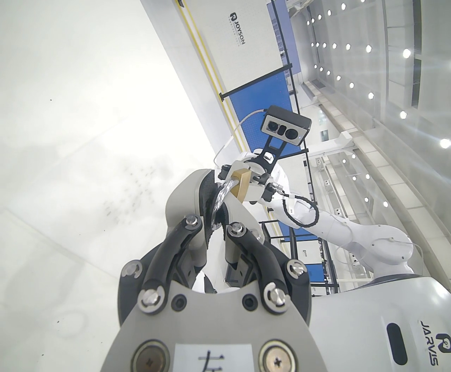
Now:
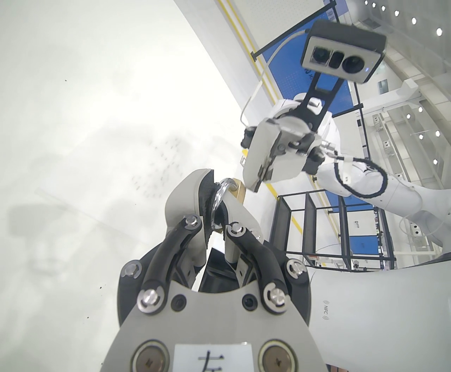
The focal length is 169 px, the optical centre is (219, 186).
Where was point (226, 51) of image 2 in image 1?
[197, 88]
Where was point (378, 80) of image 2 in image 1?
[320, 130]
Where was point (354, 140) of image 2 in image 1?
[300, 178]
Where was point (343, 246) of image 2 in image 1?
hidden
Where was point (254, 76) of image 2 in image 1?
[221, 113]
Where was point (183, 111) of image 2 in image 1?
[160, 141]
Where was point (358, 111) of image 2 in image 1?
[304, 154]
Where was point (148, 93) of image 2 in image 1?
[129, 122]
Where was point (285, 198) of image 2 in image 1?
hidden
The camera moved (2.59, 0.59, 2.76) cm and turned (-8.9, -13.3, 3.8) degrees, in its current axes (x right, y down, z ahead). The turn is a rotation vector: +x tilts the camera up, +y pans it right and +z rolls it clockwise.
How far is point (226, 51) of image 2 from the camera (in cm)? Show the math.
Match in image 1: (197, 88)
Lens distortion: small
Corrected for the turn = (197, 88) rotated by (8.9, 13.3, -3.8) degrees = (228, 51)
Parallax in x = 228 − 226 = 2 px, too small to triangulate
Estimated depth ≈ 201.9 cm
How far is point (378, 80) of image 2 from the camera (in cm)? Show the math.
Match in image 1: (320, 130)
Lens distortion: too large to triangulate
Estimated depth ≈ 390.8 cm
